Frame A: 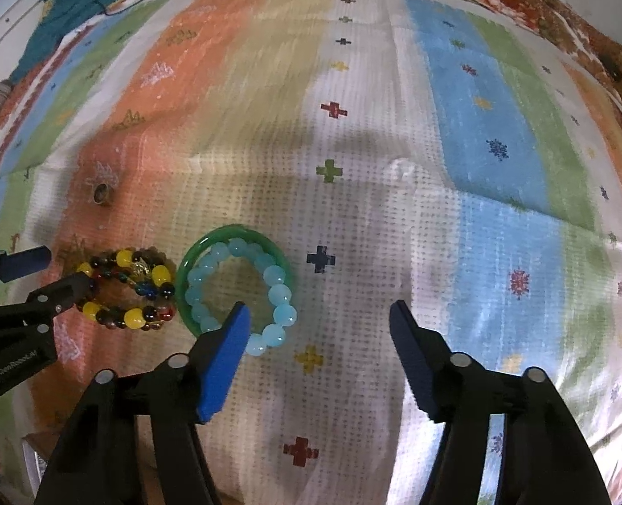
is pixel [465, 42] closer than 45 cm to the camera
Yep
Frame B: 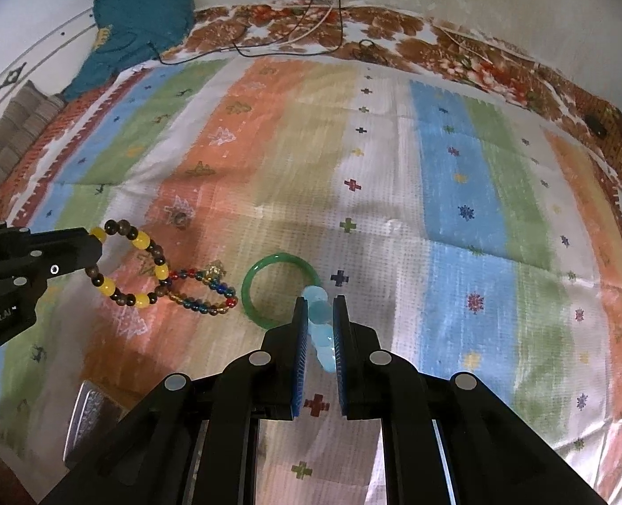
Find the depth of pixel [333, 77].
42.6 cm
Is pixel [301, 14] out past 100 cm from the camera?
Nope
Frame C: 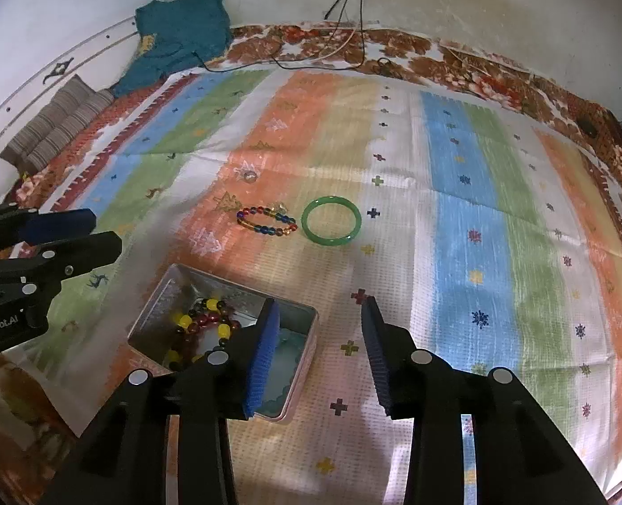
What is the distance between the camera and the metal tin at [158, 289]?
21.3 cm
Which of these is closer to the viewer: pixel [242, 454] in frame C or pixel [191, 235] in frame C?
Pixel [242, 454] in frame C
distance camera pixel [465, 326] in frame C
25.0 cm
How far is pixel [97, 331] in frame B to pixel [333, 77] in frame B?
52.3 cm
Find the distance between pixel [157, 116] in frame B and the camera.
37.8 cm
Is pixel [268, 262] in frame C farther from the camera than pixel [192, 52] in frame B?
Nope
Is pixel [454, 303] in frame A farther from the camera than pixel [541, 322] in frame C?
Nope
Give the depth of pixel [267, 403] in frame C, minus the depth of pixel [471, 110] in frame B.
-19.0 cm
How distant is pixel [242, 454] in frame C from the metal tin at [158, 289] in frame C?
15.9 cm
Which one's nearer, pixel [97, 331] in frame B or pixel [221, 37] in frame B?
Pixel [97, 331] in frame B
